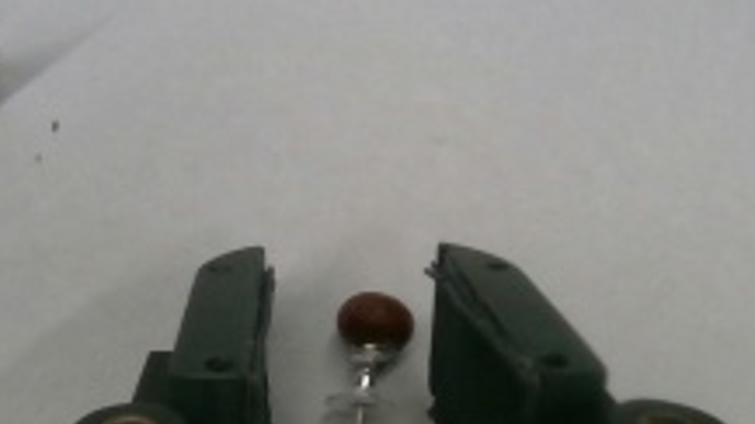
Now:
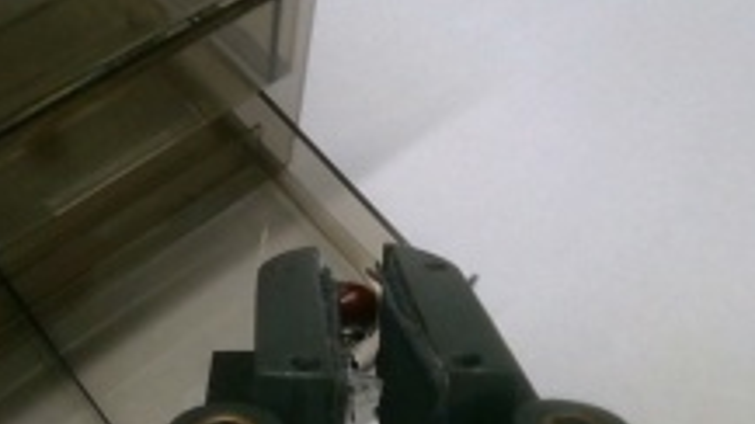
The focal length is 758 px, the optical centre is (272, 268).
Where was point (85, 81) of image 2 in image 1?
out of view
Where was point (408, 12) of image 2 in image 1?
out of view
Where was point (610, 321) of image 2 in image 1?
[257, 28]
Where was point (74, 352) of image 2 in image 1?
out of view
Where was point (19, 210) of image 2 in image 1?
out of view
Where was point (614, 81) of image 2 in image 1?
out of view
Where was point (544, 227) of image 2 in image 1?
out of view
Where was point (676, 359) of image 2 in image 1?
[350, 65]
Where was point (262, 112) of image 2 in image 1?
out of view
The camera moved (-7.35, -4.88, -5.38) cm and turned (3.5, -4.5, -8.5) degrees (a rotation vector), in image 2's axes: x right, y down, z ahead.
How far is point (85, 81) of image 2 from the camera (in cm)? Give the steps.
In image 1: out of view, so can't triangulate
Estimated depth ≈ 13.1 cm
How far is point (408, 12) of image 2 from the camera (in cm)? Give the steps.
In image 1: out of view, so can't triangulate
Estimated depth ≈ 24.0 cm
